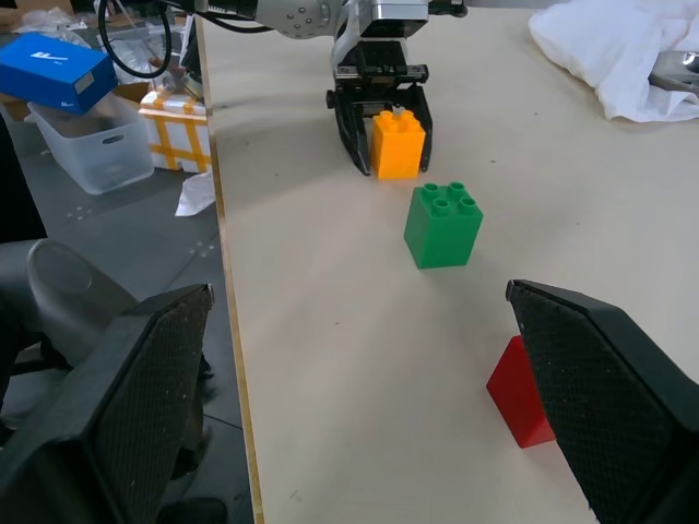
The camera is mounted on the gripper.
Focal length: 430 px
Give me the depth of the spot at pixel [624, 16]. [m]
About 0.529m from the camera.

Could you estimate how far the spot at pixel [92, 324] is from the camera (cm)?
About 40.8cm from the camera.

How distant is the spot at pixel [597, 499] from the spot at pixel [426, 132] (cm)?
Estimated: 30.7cm.

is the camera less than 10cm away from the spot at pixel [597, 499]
Yep

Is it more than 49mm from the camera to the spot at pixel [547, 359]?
Yep

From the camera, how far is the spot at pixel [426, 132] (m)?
0.342m, roughly.

